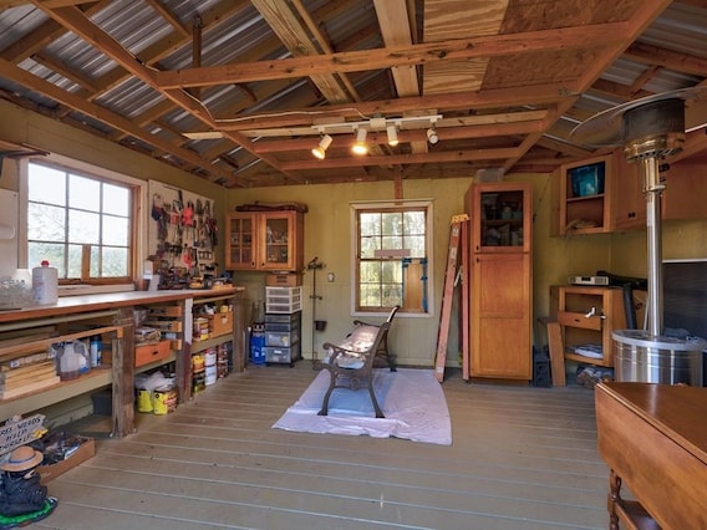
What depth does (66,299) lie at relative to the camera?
250 centimetres

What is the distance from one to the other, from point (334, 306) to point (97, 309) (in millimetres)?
2902

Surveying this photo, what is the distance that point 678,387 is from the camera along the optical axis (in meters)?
1.30

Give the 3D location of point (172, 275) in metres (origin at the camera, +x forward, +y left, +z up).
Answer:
(3.80, 1.98, -0.12)

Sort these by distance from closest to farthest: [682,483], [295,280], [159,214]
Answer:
[682,483] < [159,214] < [295,280]

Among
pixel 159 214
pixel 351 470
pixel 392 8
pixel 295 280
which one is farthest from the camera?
pixel 295 280

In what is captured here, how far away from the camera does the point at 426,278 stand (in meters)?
4.61

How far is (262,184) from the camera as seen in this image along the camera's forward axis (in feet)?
16.5

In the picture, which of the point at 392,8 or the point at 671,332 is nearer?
the point at 392,8

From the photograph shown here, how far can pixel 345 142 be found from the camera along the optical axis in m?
3.23

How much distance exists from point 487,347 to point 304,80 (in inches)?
126

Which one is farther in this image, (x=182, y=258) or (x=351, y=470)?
(x=182, y=258)

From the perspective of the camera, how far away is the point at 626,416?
1.18 meters

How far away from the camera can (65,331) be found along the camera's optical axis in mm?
2595

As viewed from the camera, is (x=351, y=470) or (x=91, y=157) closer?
(x=351, y=470)

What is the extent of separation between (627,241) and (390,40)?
3.45m

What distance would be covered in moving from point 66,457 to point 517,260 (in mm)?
3997

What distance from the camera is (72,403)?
283 centimetres

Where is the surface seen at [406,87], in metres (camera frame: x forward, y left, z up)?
(2.47, -0.37, 1.24)

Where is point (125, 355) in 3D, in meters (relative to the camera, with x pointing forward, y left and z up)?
(2.54, 1.68, -0.66)

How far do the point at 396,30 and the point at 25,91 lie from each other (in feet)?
8.68

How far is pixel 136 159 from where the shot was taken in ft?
11.5

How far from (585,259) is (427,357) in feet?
7.31
